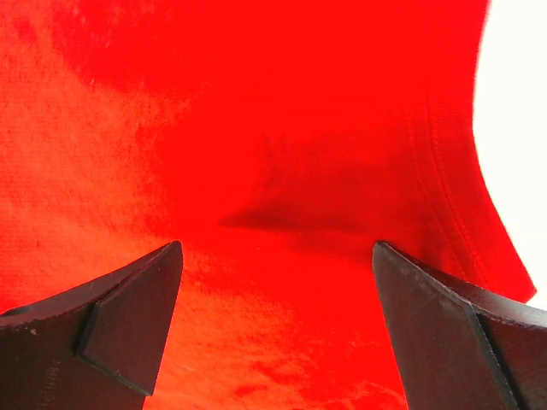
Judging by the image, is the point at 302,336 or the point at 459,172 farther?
the point at 302,336

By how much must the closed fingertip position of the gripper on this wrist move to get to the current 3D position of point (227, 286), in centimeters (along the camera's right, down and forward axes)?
(-2.5, 2.0, 1.7)

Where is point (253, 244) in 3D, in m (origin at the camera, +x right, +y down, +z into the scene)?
(-0.012, 0.016, 0.156)

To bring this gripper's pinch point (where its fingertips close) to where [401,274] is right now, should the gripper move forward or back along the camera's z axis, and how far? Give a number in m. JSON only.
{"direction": "back", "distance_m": 0.032}

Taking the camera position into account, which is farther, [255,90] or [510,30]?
[255,90]

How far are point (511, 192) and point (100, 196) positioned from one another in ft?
0.572

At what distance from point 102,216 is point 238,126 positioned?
0.082 m

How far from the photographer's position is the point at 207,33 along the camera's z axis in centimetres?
12.2

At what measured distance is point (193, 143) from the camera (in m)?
0.141

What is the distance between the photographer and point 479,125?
0.116 metres

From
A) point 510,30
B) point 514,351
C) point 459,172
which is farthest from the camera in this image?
point 459,172

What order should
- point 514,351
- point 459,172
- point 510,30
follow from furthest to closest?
point 459,172
point 510,30
point 514,351

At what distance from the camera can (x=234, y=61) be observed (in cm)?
12.4

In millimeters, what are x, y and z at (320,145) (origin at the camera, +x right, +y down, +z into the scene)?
(16, -25, 132)

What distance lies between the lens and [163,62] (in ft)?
0.426

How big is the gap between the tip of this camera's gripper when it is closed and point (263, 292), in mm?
28

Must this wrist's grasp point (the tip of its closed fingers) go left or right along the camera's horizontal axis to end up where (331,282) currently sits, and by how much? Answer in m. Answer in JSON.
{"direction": "right", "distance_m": 0.025}

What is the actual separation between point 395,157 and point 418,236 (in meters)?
0.035

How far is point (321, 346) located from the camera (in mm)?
170

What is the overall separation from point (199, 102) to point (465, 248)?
4.79 inches

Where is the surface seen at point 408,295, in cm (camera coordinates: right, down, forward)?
(4.2, 2.8, 11.0)

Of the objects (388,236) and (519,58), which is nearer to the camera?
(519,58)

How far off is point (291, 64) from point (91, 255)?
0.444ft

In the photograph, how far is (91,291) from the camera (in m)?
0.089

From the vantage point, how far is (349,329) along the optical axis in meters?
0.163

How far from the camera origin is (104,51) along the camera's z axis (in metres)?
0.132
